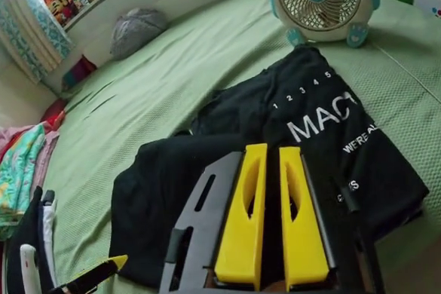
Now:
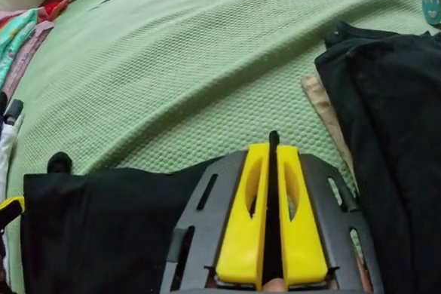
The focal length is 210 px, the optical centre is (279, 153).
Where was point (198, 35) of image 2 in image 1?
[149, 126]
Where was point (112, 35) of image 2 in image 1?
[104, 136]
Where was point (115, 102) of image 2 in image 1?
[113, 177]
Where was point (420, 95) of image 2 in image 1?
[229, 122]
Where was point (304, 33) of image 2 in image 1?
[195, 107]
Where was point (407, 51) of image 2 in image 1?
[228, 99]
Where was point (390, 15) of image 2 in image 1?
[259, 62]
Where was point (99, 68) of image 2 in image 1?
[101, 160]
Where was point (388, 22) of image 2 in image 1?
[255, 70]
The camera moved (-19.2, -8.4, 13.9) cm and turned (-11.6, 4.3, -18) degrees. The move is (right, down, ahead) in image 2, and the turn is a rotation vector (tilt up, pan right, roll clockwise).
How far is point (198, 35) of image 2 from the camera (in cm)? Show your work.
Same point in image 1: (149, 126)
Lens distortion: too large to triangulate
Estimated depth ≈ 28.2 cm
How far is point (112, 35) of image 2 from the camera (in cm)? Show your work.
Same point in image 1: (104, 136)
Lens distortion: too large to triangulate
Estimated depth ≈ 30.8 cm
